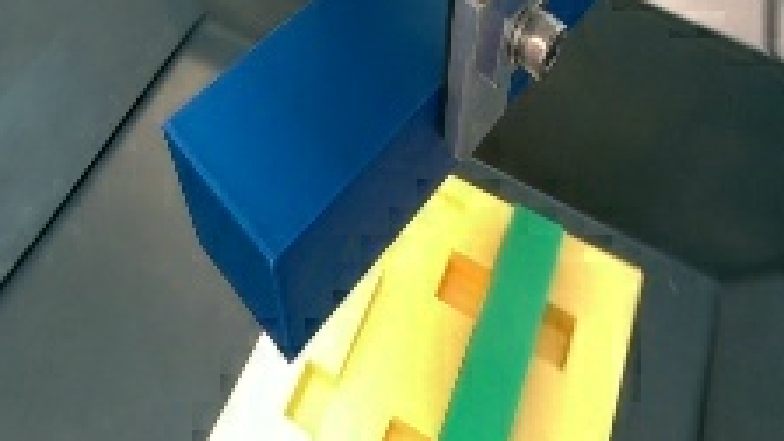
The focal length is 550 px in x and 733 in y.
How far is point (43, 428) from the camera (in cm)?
40.6
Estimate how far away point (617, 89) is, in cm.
40.6
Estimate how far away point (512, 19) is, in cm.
11.9
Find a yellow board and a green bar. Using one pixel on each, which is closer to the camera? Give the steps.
Yellow board: pixel (306, 418), depth ≈ 36.9 cm
Green bar: pixel (491, 397), depth ≈ 33.1 cm
Comparison: 33.1 < 36.9
Closer: green bar
